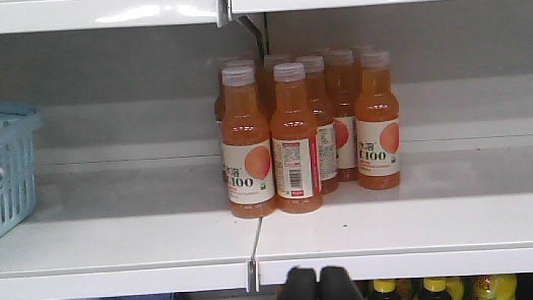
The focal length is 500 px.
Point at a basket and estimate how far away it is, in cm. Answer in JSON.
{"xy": [15, 122], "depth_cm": 67.6}
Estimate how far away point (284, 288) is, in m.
0.102
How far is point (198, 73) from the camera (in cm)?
85.1
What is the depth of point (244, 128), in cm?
64.1
